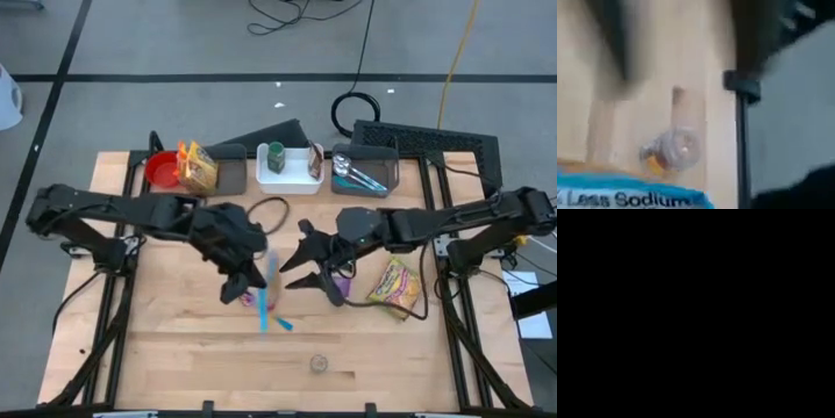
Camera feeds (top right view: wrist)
### How far is the spot at (742, 151) from where the picture was taken? Tell me briefly.
The scene depth at the spot at (742, 151) is 19.9 inches.

### depth from camera for the spot at (573, 123)
Tell me briefly.
The spot at (573, 123) sits 15.4 inches from the camera.

### Let me know the depth of the spot at (812, 85). Answer in a sentence.
In this image, the depth of the spot at (812, 85) is roughly 84.1 inches.

### Depth check: which is nearer the camera, the spot at (808, 4) or the spot at (736, 139)? Answer in a sentence.
Comparing the spot at (808, 4) with the spot at (736, 139), the nearer to the camera is the spot at (736, 139).

### Please identify which of the spot at (806, 8) and the spot at (720, 124) is nearest the camera. Answer in a sentence.
Between the spot at (720, 124) and the spot at (806, 8), the nearer to the camera turns out to be the spot at (720, 124).

### The spot at (573, 123) from the spot at (806, 8), distance? Answer in a sentence.
The 3D distance between the spot at (573, 123) and the spot at (806, 8) comes to 19.3 inches.

